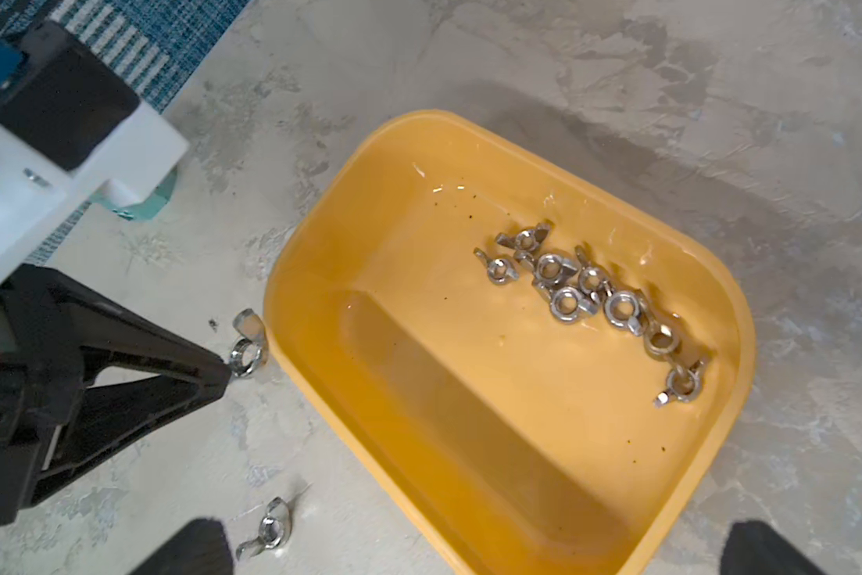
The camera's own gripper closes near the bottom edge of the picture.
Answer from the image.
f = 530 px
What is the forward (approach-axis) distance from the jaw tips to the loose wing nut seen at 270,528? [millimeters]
161 millimeters in the pointing direction.

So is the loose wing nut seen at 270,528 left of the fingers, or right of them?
left

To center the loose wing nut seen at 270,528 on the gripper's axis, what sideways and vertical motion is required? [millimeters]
It's 129 millimeters left and 204 millimeters down in the gripper's frame.

